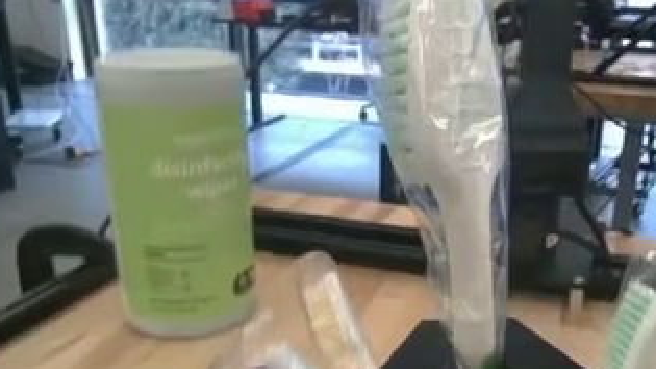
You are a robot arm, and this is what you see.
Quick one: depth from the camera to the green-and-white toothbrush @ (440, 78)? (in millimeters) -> 94
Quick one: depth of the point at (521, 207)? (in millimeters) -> 601
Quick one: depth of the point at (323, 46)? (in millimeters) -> 4652
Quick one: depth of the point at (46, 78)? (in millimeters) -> 4847
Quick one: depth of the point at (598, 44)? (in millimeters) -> 2384
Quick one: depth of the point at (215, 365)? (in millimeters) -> 505
